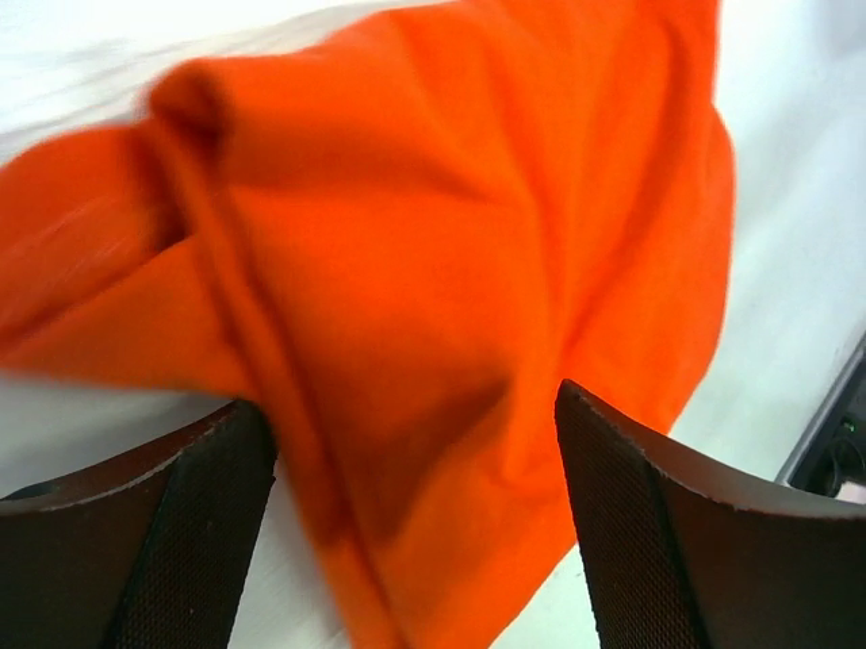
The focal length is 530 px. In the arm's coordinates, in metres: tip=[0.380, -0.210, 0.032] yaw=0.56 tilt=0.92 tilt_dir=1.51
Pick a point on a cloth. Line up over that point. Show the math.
Cloth: pixel (383, 253)
Where the gripper would land: (412, 415)
Gap right in the image ~ -0.013 m
Gap up in the image ~ 0.045 m
Image right, in the arm's axes = (cos(yaw), sin(yaw)) = (cos(0.56), sin(0.56)) = (0.847, 0.531)
Image up, in the arm's axes = (-sin(yaw), cos(yaw)) = (-0.531, 0.847)
Move = gap right * image right + gap up * image up = -0.013 * (0.847, 0.531) + 0.045 * (-0.531, 0.847) = (-0.035, 0.031) m
Target = tip + move = (0.380, -0.210) + (-0.035, 0.031) = (0.345, -0.179) m
Distance to move = sqrt((-0.035)**2 + 0.031**2) = 0.047 m
Already lined up (within 0.02 m)? 0.047 >= 0.02, so no
